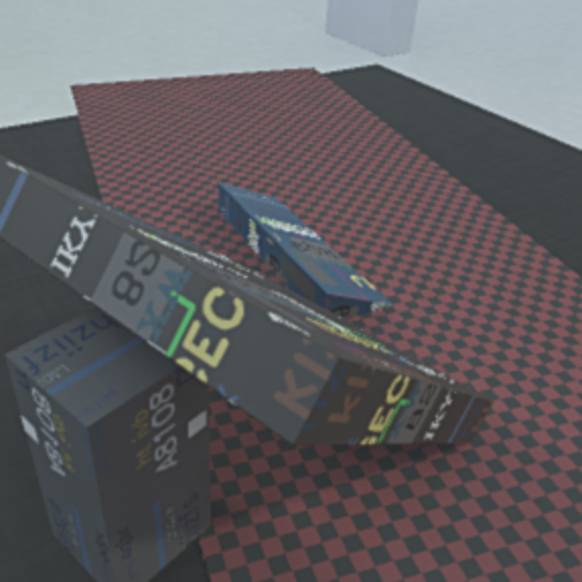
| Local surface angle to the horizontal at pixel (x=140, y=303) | 50° |
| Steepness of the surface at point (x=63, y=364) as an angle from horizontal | 0° |
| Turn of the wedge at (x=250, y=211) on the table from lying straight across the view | 61° |
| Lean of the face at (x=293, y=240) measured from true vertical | 65° |
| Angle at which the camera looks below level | 36° |
